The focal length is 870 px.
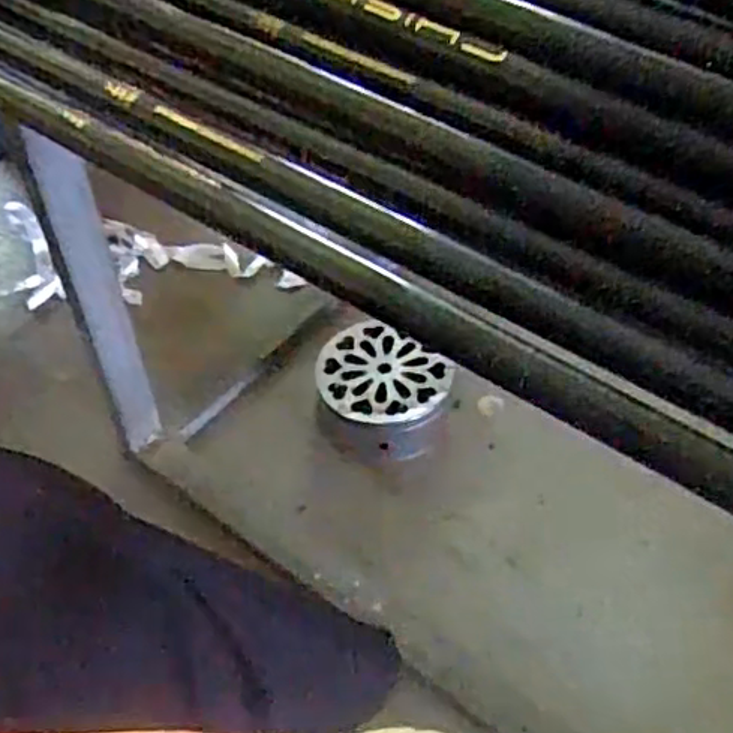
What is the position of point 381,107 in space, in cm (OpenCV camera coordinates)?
(0.5, -9.3, 31.2)

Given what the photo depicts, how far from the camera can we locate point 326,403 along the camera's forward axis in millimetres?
826

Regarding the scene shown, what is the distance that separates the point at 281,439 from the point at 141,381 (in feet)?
0.543

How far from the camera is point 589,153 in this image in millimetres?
299

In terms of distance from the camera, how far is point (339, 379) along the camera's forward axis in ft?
2.766

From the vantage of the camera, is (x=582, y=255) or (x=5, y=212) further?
(x=5, y=212)

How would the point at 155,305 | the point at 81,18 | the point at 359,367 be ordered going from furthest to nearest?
the point at 155,305 > the point at 359,367 > the point at 81,18

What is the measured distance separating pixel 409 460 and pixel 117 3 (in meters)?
0.562

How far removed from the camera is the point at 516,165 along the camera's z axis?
293 millimetres

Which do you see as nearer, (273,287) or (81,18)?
(81,18)

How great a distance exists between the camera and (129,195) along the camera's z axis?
1018 mm

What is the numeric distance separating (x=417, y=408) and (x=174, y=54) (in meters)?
0.513

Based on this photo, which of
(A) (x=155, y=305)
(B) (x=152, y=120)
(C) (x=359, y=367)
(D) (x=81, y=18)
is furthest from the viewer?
(A) (x=155, y=305)

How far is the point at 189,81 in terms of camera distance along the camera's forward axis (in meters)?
0.341

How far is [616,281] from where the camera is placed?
278 millimetres

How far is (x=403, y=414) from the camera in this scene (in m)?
0.818

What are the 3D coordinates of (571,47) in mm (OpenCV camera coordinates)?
(70, -109, 299)

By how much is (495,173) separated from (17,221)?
87.1cm

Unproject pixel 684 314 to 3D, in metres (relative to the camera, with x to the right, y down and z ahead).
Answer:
(0.099, -0.016, 0.268)

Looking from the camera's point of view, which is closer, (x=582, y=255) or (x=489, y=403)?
(x=582, y=255)

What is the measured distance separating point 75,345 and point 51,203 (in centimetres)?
36.6

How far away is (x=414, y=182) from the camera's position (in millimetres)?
308

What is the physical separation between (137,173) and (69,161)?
0.305m
